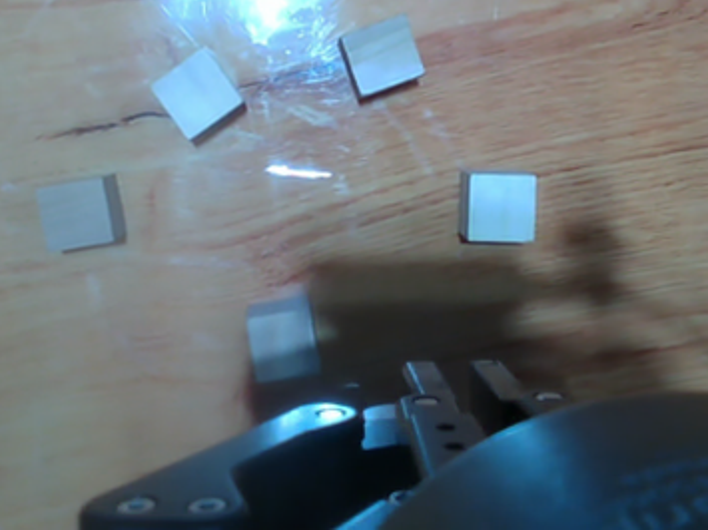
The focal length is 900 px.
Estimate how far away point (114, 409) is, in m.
0.434
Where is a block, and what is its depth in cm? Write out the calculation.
Position in the image: (196, 92)
Endpoints: (177, 65), (218, 122)
Apparent size = sqrt((218 - 177)^2 + (122 - 65)^2) = 70 px
Real size ≈ 3.0 cm
Distance = focal length * real size / apparent size = 900 * 3.0 / 70 = 38.6 cm
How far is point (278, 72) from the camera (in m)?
0.422
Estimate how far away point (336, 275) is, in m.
0.431
